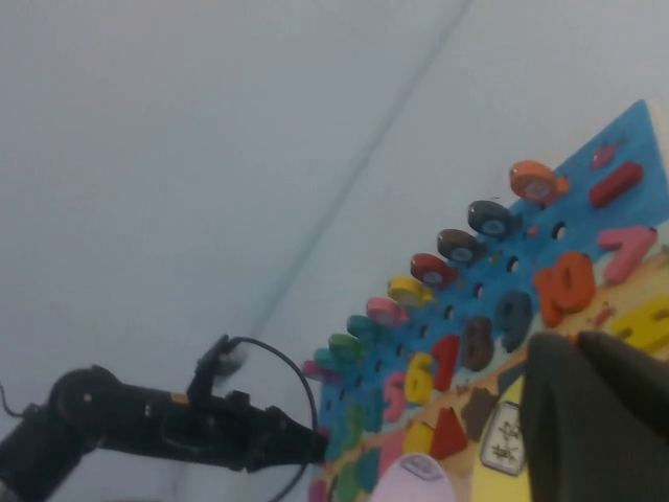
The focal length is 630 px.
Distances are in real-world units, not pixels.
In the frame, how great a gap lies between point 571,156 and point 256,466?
0.42 m

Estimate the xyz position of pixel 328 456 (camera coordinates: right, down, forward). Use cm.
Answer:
(0.3, 19.9, 63.3)

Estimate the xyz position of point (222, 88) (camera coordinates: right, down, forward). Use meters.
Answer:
(-0.127, -0.208, 0.776)

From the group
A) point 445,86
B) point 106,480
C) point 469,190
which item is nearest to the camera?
point 469,190

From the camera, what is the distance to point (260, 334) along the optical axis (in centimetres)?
103.1

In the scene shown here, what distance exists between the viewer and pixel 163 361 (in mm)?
1075

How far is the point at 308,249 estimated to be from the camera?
931 mm

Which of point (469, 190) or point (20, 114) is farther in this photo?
point (20, 114)

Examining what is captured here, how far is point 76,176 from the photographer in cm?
84.5

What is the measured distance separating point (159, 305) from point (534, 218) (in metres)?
0.70

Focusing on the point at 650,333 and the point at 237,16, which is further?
the point at 237,16

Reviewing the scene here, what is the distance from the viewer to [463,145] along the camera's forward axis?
0.61 metres

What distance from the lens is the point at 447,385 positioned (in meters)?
0.47

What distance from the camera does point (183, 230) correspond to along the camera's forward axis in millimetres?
911

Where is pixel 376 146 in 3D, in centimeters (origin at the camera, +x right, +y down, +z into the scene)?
(6.7, -14.8, 84.1)

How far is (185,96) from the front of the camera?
781 mm

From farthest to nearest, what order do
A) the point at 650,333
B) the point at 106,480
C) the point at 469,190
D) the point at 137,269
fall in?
the point at 106,480, the point at 137,269, the point at 469,190, the point at 650,333

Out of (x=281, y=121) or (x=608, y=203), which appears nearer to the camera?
(x=608, y=203)

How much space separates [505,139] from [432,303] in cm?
15.3

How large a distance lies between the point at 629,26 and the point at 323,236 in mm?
551

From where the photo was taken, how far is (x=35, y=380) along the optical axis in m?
1.10

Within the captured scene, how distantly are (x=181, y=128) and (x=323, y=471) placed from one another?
1.489 ft

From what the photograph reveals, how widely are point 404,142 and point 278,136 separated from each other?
0.17 m
